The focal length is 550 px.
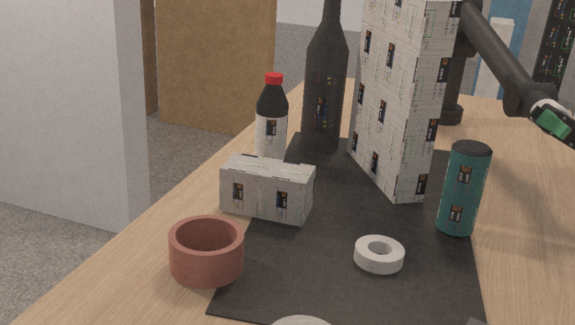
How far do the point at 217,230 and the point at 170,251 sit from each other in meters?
0.078

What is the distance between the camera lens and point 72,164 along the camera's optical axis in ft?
5.940

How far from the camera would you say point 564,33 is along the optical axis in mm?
2621

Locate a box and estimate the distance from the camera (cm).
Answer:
[267,188], 78.2 cm

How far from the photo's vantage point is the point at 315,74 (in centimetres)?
98.4

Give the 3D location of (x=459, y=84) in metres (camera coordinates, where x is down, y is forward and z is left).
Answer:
(-0.167, 1.207, -0.370)

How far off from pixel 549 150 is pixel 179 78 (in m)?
1.946

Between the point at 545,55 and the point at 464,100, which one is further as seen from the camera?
the point at 545,55

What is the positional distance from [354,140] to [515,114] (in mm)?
273

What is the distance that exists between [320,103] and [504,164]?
14.51 inches

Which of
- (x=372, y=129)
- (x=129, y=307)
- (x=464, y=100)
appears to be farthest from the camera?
(x=464, y=100)

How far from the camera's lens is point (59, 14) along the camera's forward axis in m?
1.599

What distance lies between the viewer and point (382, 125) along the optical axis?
0.900m

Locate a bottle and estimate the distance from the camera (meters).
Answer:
(325, 78), 0.981 meters

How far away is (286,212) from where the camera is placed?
790 mm

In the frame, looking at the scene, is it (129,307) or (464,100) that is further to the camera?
(464,100)

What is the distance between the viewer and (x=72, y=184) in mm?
1846

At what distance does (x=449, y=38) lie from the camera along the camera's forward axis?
776mm

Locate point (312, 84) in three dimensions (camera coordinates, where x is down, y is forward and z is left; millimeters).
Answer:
(-140, 995, -45)
